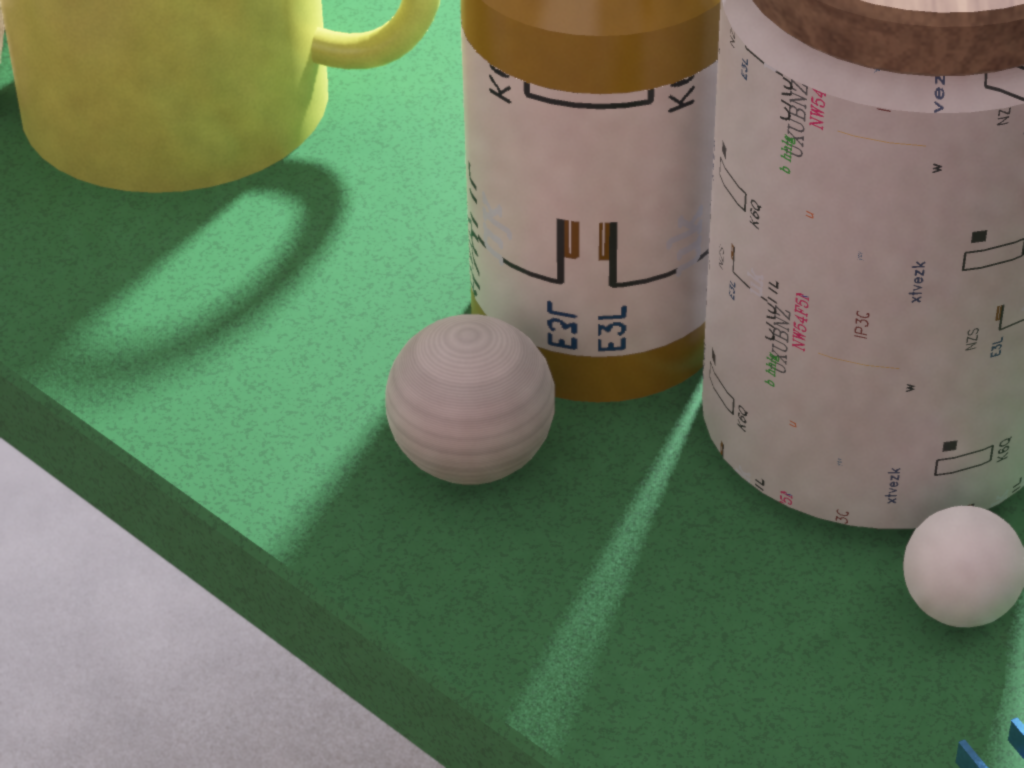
Pick the farther one: the ball at pixel (964, 566) or the point at (126, 752).
(A) the ball at pixel (964, 566)
(B) the point at (126, 752)
-> (B)
Say the depth of the point at (205, 153).
(A) 142 centimetres
(B) 67 centimetres
(C) 302 centimetres
(D) 31 centimetres
-> (B)
Need the farther of the point at (4, 497) and the point at (662, 536) from the camera.
(A) the point at (662, 536)
(B) the point at (4, 497)
-> (B)
The point at (895, 603) and the point at (242, 265): which of them is farther from the lens?
(A) the point at (895, 603)
(B) the point at (242, 265)
-> (B)
Does the gap between the lens and the point at (618, 734) exceed 130 centimetres?
(A) No
(B) Yes
-> (A)
